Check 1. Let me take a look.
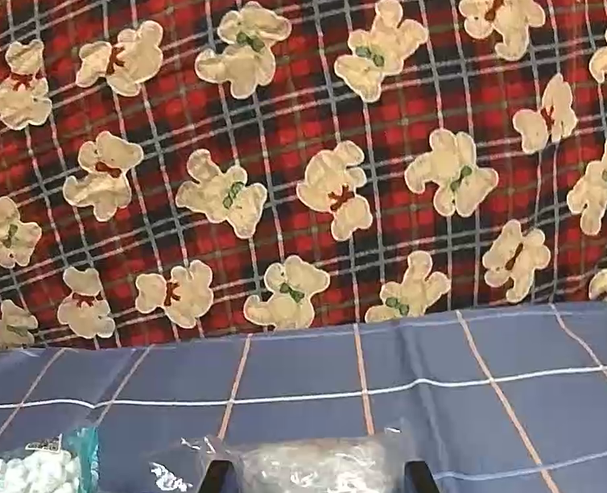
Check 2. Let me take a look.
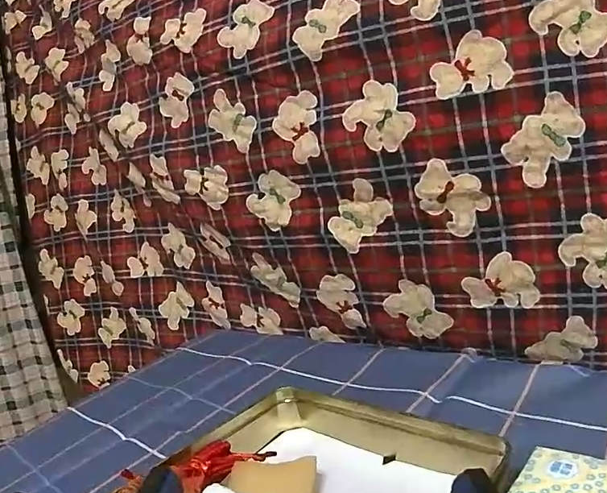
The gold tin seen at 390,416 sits 32.8 cm from the camera.
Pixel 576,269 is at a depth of 40.0 cm.
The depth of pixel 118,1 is 65.1 cm.
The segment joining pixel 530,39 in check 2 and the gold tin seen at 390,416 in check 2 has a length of 33.0 cm.
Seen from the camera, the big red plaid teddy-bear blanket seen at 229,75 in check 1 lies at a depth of 36.5 cm.
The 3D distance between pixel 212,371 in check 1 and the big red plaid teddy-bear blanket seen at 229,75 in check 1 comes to 22.7 cm.
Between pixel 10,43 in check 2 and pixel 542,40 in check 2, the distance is 98.3 cm.
